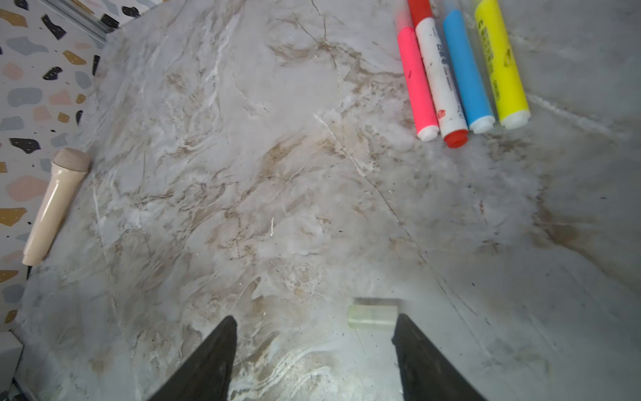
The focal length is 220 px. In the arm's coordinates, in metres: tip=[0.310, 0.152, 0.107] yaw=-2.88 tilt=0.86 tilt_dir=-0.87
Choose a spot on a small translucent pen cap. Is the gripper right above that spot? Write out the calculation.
Small translucent pen cap: pixel (373, 316)
Where the gripper would land: (367, 303)
Offset right in the image ≈ 0.005 m
Offset up in the image ≈ -0.008 m
Image right, in the arm's axes = (cos(yaw), sin(yaw)) = (cos(-2.88), sin(-2.88)) = (-0.966, -0.259)
Image up, in the arm's axes = (-sin(yaw), cos(yaw)) = (0.259, -0.966)
Move = offset right · image right + offset up · image up = 0.005 · (-0.966, -0.259) + (-0.008) · (0.259, -0.966) = (-0.007, 0.006) m
Target = tip + move = (0.310, 0.152) + (-0.007, 0.006) = (0.303, 0.158) m
Distance to move = √((-0.007)² + 0.006²) = 0.009 m
Lined up (within 0.02 m)? 0.009 < 0.02, so yes
